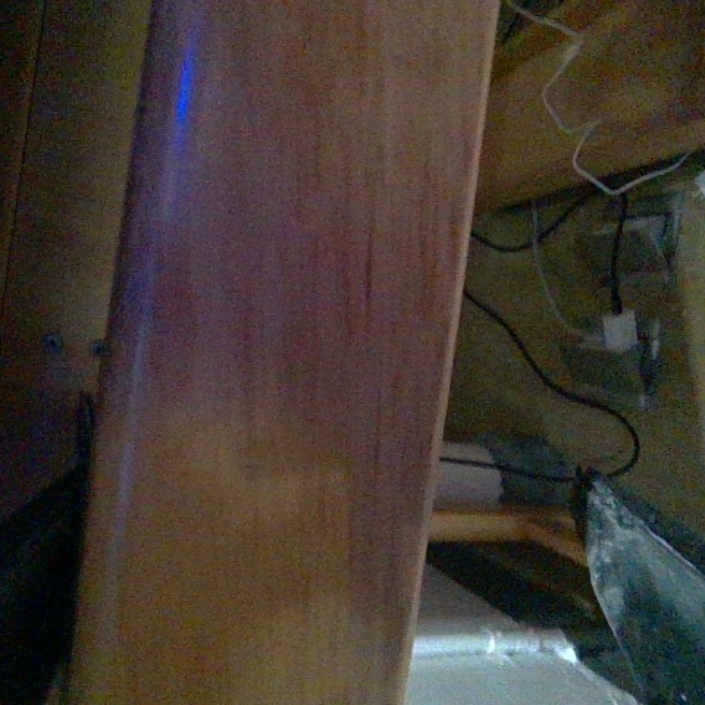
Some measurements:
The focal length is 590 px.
Lining up the fingers on the wooden board at pixel 287,354 means moving them 1 centimeter to the left and 3 centimeters up.
